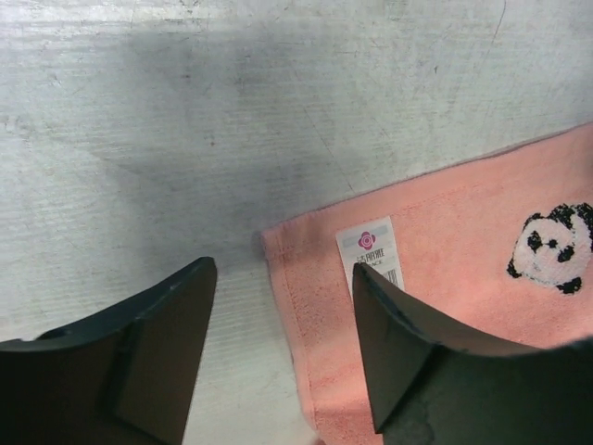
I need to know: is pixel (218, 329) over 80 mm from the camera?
yes
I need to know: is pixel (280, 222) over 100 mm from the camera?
yes
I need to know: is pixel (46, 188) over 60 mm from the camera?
yes
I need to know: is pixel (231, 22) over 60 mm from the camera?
yes
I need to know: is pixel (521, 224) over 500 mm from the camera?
no
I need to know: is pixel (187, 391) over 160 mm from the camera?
no
